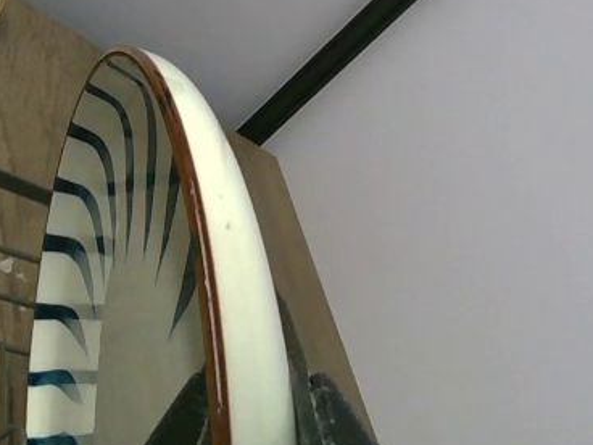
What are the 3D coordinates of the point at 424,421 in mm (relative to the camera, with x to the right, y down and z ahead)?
(112, 176, 577)

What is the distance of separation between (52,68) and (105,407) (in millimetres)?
470

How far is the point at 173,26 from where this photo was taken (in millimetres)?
750

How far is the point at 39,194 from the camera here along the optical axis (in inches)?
11.08

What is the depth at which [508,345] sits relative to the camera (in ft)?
1.805

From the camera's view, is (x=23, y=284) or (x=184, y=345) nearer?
(x=184, y=345)

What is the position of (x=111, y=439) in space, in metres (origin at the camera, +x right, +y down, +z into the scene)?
(-0.053, 0.062, 0.179)

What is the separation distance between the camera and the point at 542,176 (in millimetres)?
584

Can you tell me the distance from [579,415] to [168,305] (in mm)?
438

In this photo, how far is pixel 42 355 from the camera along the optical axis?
20.4cm

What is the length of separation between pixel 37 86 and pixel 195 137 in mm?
502

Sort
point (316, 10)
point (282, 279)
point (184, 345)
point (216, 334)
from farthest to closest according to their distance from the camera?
point (316, 10), point (282, 279), point (184, 345), point (216, 334)

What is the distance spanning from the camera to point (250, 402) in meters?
0.072

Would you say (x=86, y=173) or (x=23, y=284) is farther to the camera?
(x=23, y=284)

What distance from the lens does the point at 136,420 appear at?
0.545 ft

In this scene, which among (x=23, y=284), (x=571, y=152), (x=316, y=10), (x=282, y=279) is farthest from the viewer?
(x=316, y=10)

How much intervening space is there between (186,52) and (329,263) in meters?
0.321

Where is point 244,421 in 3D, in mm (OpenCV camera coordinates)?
(-6, 22, 71)

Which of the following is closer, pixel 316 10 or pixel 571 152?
pixel 571 152

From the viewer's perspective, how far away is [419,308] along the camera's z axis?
62.2 centimetres

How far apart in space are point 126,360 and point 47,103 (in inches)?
16.50

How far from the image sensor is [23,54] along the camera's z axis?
550 mm

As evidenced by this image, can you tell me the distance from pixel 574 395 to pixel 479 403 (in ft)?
0.254
